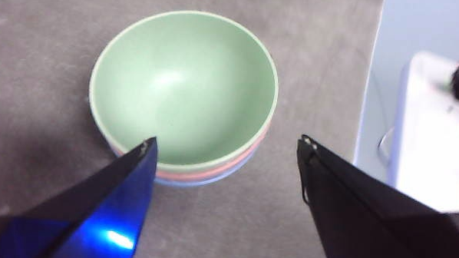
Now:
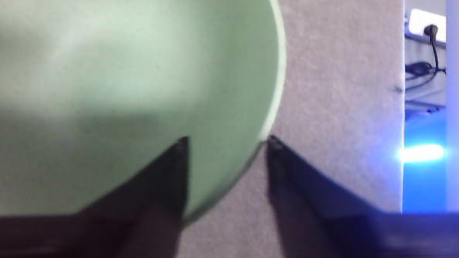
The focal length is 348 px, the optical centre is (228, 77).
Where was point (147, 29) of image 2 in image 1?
[203, 85]
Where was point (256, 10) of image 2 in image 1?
[269, 80]
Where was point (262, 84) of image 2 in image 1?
[265, 114]
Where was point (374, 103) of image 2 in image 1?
hidden
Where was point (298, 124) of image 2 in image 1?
[279, 174]
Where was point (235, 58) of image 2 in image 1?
[251, 106]
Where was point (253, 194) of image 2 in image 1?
[239, 212]
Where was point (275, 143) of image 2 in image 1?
on the gripper
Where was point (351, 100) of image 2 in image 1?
hidden
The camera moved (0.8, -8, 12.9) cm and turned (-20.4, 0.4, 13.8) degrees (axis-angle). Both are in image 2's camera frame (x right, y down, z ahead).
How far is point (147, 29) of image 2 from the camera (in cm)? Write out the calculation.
Same point in image 1: (203, 85)
Lens distortion: small
With the camera's turn undone = (203, 85) rotated by (20.4, -0.4, -13.8) degrees = (186, -36)
Shift in y = -36 - 29 = -65 px
Pixels from centre = -36 - 77 = -113 px
Depth = (focal length · move down - pixels from centre · move ahead) / shift = (348 · (-8) - (-113) · 12.9) / (-65) = (-2784 - (-1457.7)) / (-65) = -1326.3 / (-65) = 20.4 cm
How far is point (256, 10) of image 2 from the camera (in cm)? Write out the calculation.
Same point in image 1: (269, 80)
Lens distortion: small
With the camera's turn undone = (269, 80) rotated by (20.4, -0.4, -13.8) degrees = (253, -58)
Shift in y = -58 - 10 = -68 px
Pixels from centre = -58 - 77 = -135 px
Depth = (focal length · move down - pixels from centre · move ahead) / shift = (348 · (-8) - (-135) · 12.9) / (-68) = (-2784 - (-1741.5)) / (-68) = -1042.5 / (-68) = 15.3 cm
